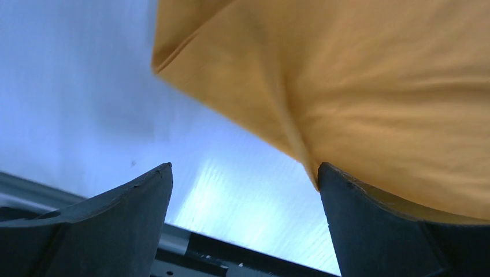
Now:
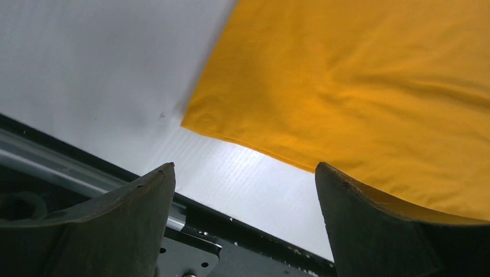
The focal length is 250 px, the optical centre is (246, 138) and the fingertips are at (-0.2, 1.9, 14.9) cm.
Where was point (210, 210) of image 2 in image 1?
[208, 235]
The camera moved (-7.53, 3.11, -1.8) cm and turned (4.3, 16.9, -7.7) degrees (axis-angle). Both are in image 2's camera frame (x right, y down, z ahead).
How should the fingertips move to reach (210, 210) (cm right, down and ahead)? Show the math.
In image 1: (208, 235)
Lens distortion: small
With the camera's turn undone = (208, 235) rotated by (-4.3, -16.9, 7.7) degrees = (107, 257)
Parallax in x = 107 - 210 = -103 px
Pixels from centre = 107 - 246 = -139 px
Depth = (focal length * move right - pixels from centre * move ahead) / parallax = (250 * (-7.53) - (-139) * (-1.8)) / (-103) = (-1882.5 - 250.2) / (-103) = -2132.7 / (-103) = 20.7 cm
Right of the camera = (x - centre x) * depth / focal length = (210 - 246) * 20.7 / 250 = -3.0 cm
Down from the camera = (y - centre y) * depth / focal length = (210 - 138) * 20.7 / 250 = 6.0 cm
From the fingertips = (right, down, depth) - fingertips = (-3.0, 6.0, 20.7) - (-0.2, 1.9, 14.9) = (-2.8, 4.1, 5.8) cm
Would the fingertips close on that exact spot? no
